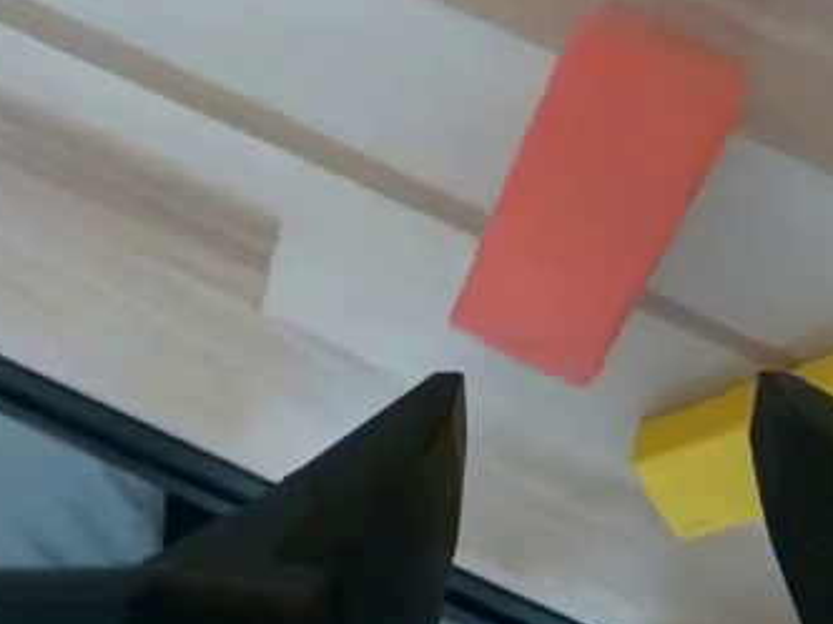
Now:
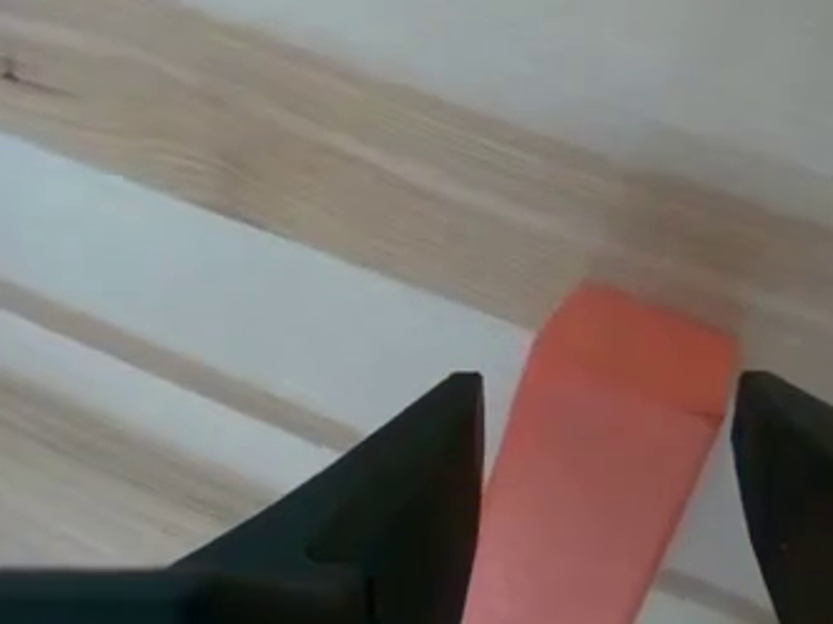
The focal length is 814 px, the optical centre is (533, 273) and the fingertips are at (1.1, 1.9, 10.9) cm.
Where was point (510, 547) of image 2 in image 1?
[516, 252]
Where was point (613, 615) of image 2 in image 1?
[607, 317]
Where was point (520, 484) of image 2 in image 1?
[531, 197]
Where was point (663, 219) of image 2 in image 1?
out of view
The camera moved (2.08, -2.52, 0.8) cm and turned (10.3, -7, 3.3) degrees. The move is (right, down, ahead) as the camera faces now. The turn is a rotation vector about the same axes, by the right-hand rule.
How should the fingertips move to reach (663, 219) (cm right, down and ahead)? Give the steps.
Same point in image 1: out of view, so can't triangulate
Depth by eye ≈ 13.7 cm
Right of the camera = (x − centre x) × depth ÷ focal length = (663 − 533) × 13.7 ÷ 814 = 2.2 cm
Down from the camera = (y − centre y) × depth ÷ focal length = (219 − 273) × 13.7 ÷ 814 = -0.9 cm
Offset = (right, down, depth) − fingertips = (2.2, -0.9, 13.7) − (1.1, 1.9, 10.9) = (1.1, -2.8, 2.8) cm
Between the fingers? no
